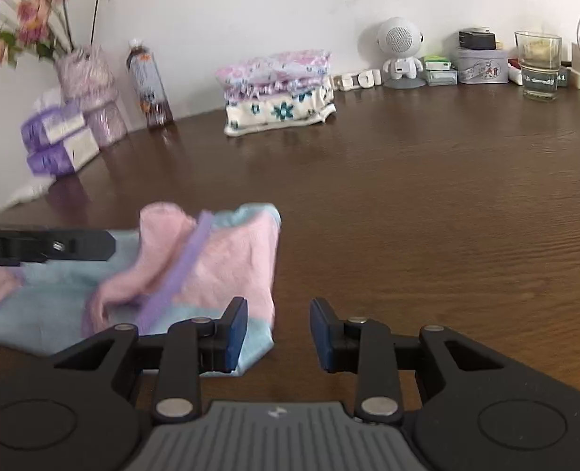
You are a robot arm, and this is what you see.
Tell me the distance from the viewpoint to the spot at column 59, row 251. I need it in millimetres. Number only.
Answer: 175
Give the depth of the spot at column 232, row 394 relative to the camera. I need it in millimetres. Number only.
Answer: 174
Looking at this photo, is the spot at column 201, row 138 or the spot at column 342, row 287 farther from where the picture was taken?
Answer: spot at column 201, row 138
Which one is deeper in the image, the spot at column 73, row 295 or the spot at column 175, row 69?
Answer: spot at column 175, row 69
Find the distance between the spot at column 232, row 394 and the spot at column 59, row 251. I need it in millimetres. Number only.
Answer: 129
